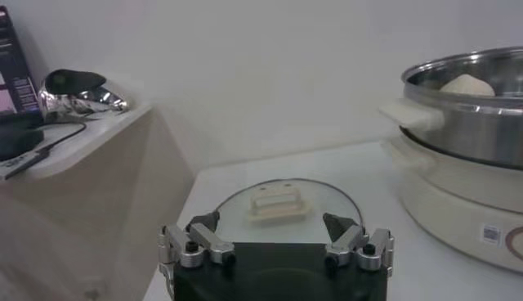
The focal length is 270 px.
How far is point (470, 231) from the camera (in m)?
0.332
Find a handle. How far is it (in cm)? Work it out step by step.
Position in the image: (413, 115)
Edge pixels: (384, 105), (442, 125)
Apparent size = √((442 − 384)² + (125 − 105)²) = 61 px
True size ≈ 7.7 cm
Depth = focal length × true size / apparent size = 270 × 7.7 / 61 = 34.1 cm
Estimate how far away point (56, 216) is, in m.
0.807
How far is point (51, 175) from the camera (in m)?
0.376
